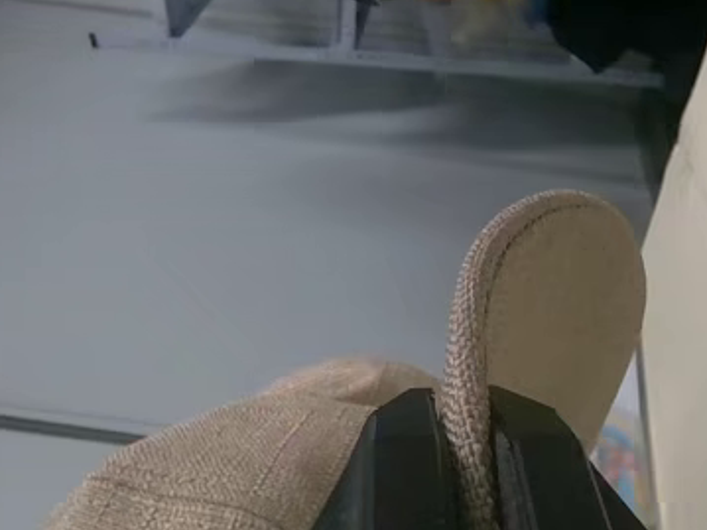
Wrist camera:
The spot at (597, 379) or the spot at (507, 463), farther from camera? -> The spot at (597, 379).
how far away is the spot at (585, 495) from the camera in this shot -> 2.7in.
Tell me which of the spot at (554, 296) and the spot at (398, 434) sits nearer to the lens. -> The spot at (398, 434).
